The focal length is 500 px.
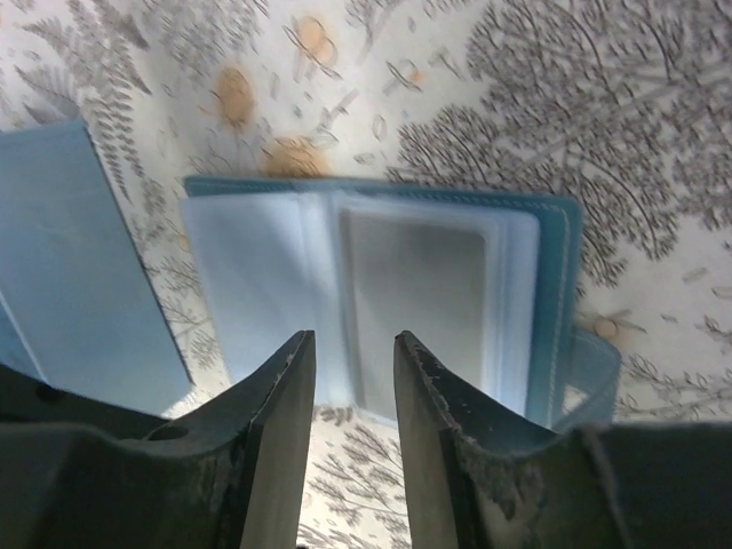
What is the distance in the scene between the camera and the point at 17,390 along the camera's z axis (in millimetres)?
146

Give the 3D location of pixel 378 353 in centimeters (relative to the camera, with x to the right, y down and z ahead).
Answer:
(0.5, 3.1, 19.2)

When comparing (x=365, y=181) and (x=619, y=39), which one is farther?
(x=365, y=181)

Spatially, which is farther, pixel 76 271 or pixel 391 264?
pixel 76 271

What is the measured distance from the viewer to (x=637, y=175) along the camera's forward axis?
0.417 ft

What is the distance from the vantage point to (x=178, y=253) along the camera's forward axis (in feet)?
0.830

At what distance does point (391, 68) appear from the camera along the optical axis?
151 millimetres

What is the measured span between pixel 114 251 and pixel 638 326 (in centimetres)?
24.7

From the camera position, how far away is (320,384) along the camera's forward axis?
0.732ft

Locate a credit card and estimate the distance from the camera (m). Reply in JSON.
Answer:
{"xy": [414, 292], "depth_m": 0.170}

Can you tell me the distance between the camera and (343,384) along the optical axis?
213mm

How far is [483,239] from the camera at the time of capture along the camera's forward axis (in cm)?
14.8

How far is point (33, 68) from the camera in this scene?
0.256 m

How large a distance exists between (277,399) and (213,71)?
14.9 cm

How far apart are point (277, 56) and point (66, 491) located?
167mm

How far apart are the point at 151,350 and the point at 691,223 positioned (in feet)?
0.863

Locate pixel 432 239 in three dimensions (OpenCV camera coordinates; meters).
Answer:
(0.021, -0.011, 0.158)

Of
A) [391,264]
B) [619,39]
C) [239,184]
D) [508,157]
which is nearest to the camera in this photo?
[619,39]
